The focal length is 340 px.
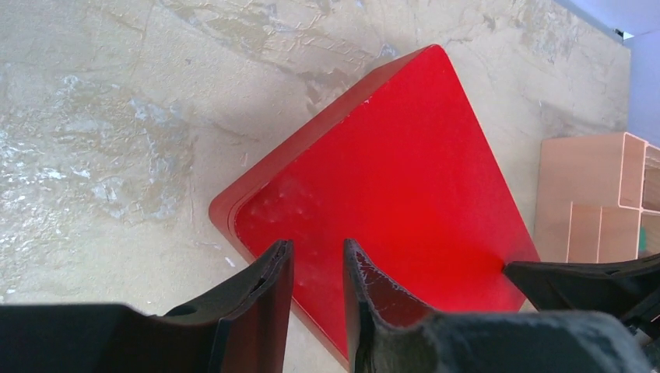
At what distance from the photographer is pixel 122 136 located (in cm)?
20.0

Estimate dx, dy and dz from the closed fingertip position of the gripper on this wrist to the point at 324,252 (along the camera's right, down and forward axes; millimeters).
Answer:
(1, 12, 48)

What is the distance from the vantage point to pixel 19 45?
17.5cm

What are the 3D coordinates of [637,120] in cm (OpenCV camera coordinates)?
(53.6, -12.2, 58.7)

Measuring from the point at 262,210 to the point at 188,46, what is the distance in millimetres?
126

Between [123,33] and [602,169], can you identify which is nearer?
[123,33]

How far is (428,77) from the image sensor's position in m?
0.238

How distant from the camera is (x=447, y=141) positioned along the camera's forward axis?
0.816 feet

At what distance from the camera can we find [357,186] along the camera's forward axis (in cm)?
20.7

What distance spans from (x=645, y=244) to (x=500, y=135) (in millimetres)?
406

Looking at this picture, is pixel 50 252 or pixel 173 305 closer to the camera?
pixel 50 252

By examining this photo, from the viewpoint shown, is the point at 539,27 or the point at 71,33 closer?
the point at 71,33

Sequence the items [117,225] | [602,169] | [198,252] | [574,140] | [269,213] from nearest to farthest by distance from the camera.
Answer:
[269,213], [117,225], [198,252], [602,169], [574,140]

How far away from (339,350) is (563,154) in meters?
0.382

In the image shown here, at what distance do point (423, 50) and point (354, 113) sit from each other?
3.09 inches

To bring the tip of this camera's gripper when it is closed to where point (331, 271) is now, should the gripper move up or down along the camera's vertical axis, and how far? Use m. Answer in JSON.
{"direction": "down", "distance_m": 0.024}

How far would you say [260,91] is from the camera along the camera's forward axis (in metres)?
0.243

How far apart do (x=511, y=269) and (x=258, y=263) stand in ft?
0.838

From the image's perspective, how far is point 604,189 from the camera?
376 mm

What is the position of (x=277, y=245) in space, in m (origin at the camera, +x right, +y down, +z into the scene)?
(-0.022, 0.022, 0.129)

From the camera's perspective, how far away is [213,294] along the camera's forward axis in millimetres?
84

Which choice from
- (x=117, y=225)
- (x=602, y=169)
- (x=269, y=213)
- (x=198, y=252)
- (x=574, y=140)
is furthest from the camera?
(x=574, y=140)

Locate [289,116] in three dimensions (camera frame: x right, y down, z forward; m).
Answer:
(-0.035, -0.056, 0.255)

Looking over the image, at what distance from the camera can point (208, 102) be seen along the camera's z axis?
0.225m

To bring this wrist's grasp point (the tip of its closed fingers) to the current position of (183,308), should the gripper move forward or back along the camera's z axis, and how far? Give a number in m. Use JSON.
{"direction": "back", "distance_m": 0.074}

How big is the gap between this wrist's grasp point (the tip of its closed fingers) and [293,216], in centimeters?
4.2

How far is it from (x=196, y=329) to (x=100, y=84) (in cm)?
20.8
